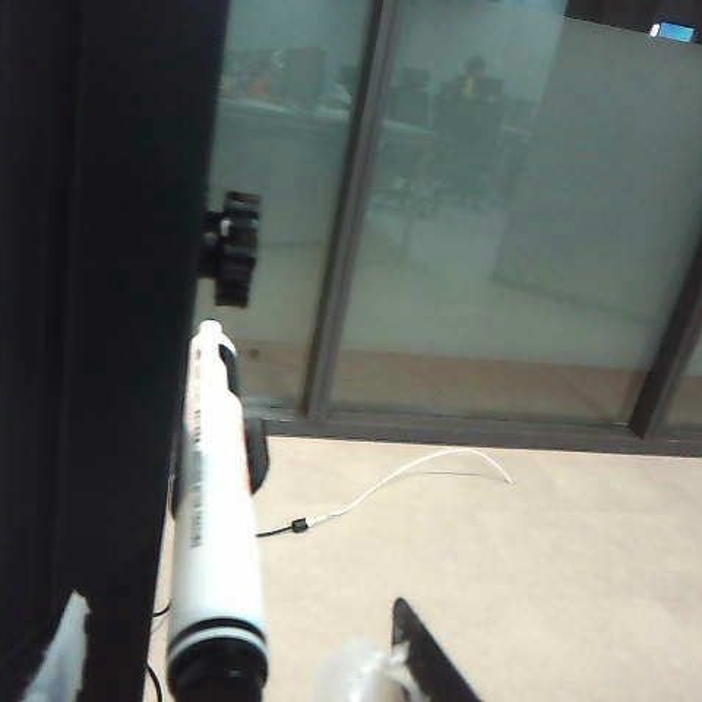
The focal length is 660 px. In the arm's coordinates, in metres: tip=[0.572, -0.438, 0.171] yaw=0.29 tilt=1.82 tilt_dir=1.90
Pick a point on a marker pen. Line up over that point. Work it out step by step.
Marker pen: pixel (217, 499)
Going straight down, the gripper lands at: (235, 634)
Error right in the image: about -0.007 m
Error up in the image: about 0.028 m
Image right, in the arm's axes = (cos(yaw), sin(yaw)) = (cos(0.29), sin(0.29)) = (0.958, 0.286)
Image up, in the arm's axes = (-sin(yaw), cos(yaw)) = (-0.286, 0.958)
Move = error right * image right + error up * image up = -0.007 * (0.958, 0.286) + 0.028 * (-0.286, 0.958) = (-0.015, 0.025) m
Target = tip + move = (0.572, -0.438) + (-0.015, 0.025) = (0.557, -0.413) m
Distance to move = sqrt((-0.015)^2 + 0.025^2) = 0.029 m
Lined up before moving (within 0.02 m)? 0.029 >= 0.02, so no
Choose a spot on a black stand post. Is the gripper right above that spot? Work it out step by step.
Black stand post: pixel (106, 337)
Going straight down, the gripper lands at: (235, 634)
Error right in the image: about -0.030 m
Error up in the image: about 0.029 m
Image right, in the arm's axes = (cos(yaw), sin(yaw)) = (cos(0.29), sin(0.29)) = (0.958, 0.286)
Image up, in the arm's axes = (-sin(yaw), cos(yaw)) = (-0.286, 0.958)
Move = error right * image right + error up * image up = -0.030 * (0.958, 0.286) + 0.029 * (-0.286, 0.958) = (-0.037, 0.019) m
Target = tip + move = (0.572, -0.438) + (-0.037, 0.019) = (0.535, -0.419) m
Distance to move = sqrt((-0.037)^2 + 0.019^2) = 0.042 m
Lined up (within 0.02 m)? 0.042 >= 0.02, so no
